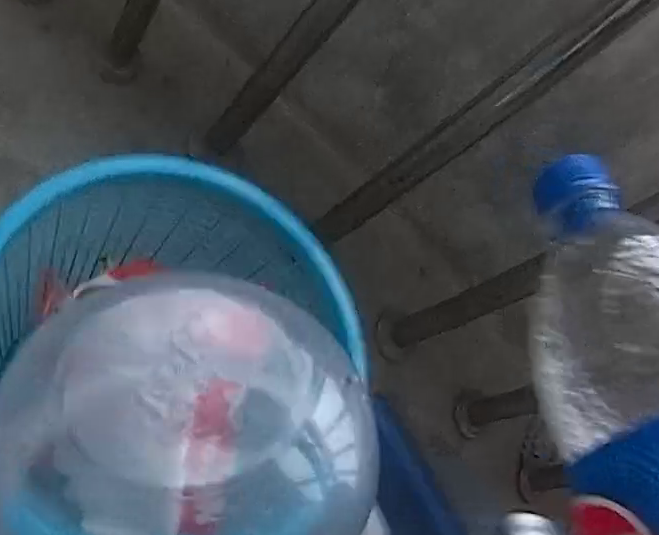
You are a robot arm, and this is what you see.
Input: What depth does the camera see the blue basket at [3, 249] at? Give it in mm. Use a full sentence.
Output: Measured from the camera, the blue basket at [3, 249] is 289 millimetres away.
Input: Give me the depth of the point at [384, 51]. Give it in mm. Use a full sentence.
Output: The point at [384, 51] lies at roughly 601 millimetres from the camera.
